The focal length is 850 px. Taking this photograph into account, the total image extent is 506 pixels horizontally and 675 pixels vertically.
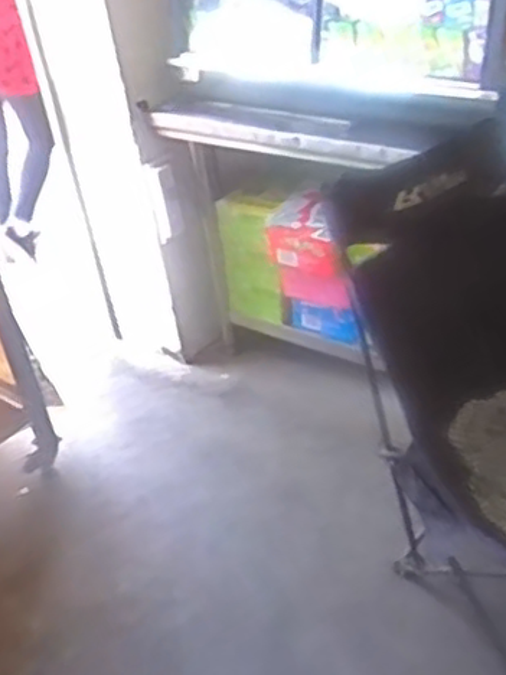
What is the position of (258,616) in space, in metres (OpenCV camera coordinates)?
(0.014, 0.541, 1.668)

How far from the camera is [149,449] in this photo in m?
2.348

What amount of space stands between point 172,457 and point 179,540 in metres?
0.349

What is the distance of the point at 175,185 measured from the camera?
2.372 m

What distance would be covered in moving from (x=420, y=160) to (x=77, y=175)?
4.240 feet

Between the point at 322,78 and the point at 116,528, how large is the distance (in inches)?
47.25

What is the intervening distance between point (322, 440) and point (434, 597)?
2.302 feet

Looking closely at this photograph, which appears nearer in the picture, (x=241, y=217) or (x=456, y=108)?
(x=456, y=108)

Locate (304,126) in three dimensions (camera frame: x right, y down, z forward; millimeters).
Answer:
(135, -542, 2170)

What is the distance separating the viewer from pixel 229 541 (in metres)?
1.931

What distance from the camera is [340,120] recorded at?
2061 mm

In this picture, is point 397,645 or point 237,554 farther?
point 237,554

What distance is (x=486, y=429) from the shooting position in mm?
1575

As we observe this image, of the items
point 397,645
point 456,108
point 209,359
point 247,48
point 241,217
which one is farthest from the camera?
point 209,359

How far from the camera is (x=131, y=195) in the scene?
96.35 inches

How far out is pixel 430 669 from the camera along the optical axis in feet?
5.030

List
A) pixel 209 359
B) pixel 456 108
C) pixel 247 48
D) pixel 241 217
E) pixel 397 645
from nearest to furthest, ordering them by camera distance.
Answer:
pixel 397 645 → pixel 456 108 → pixel 247 48 → pixel 241 217 → pixel 209 359

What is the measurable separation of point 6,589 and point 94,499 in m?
0.286

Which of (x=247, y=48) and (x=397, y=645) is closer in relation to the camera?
(x=397, y=645)

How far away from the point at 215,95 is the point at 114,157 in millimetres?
335

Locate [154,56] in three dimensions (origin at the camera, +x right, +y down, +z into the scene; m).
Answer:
(-0.249, -0.722, 2.209)

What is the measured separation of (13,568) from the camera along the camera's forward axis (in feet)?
7.000

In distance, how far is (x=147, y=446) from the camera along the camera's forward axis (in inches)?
92.70
